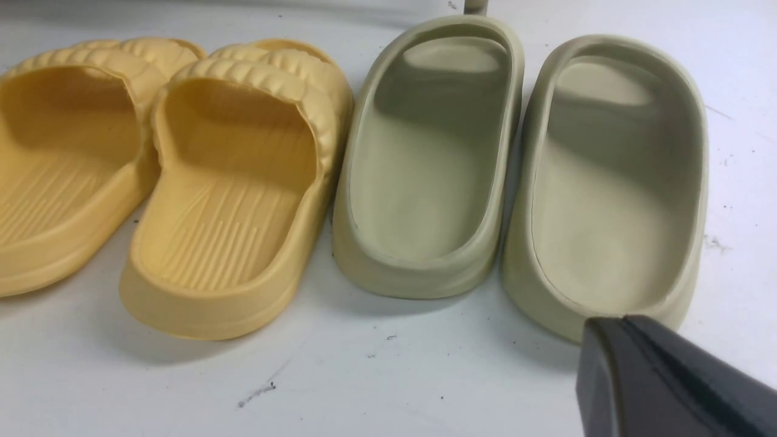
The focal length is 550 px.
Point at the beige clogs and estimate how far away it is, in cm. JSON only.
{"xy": [607, 182], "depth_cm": 30.4}
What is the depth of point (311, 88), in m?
0.312
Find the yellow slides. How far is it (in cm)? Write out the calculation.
Pixel: (225, 201)
Opposite edges: (161, 171), (324, 212)
Apparent size = √((324 − 161)² + (212 − 171)²) = 168 px
Actual size ≈ 9.3 cm
Distance from the camera = focal length × actual size / apparent size = 550 × 9.3 / 168 = 30.4 cm
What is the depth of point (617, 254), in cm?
26.9
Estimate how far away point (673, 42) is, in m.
0.459
